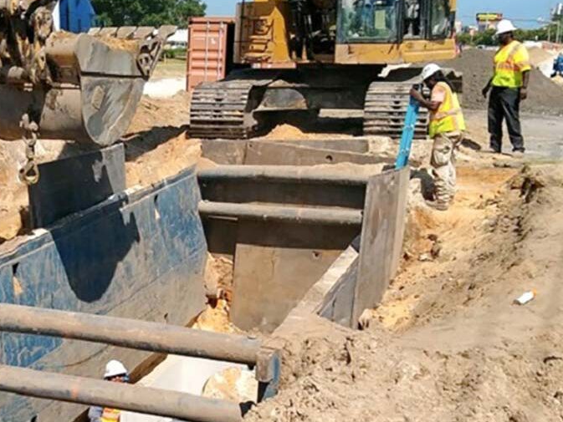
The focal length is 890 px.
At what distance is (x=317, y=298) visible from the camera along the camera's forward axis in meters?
6.07

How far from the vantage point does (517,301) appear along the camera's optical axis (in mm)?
6442

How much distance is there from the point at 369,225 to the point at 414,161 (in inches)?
105

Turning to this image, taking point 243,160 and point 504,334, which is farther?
point 243,160

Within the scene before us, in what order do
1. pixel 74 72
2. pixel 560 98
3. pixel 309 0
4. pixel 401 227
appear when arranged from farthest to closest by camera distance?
pixel 560 98, pixel 309 0, pixel 401 227, pixel 74 72

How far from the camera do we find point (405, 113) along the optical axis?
1021 cm

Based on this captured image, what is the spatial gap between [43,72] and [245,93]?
555cm

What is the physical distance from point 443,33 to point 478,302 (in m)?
5.76

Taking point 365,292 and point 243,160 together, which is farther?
point 243,160

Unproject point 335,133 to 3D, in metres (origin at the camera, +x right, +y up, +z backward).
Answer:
(0.68, 1.00, -11.74)

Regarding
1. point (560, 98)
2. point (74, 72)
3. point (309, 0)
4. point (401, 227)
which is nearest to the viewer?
point (74, 72)

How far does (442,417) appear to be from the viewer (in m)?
3.85

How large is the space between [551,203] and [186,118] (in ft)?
21.2

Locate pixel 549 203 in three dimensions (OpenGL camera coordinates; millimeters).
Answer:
(2454, 66, -8761)

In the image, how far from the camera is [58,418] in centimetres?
663

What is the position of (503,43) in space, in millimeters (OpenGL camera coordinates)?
(2786, 2143, -11978)

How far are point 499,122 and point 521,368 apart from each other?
764cm

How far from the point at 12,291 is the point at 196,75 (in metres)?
7.75

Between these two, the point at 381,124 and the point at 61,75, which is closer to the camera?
the point at 61,75

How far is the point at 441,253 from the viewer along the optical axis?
8805mm

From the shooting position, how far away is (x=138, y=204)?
7.88m

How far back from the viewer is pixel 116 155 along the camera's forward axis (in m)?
7.72

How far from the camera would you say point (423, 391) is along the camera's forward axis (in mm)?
4040
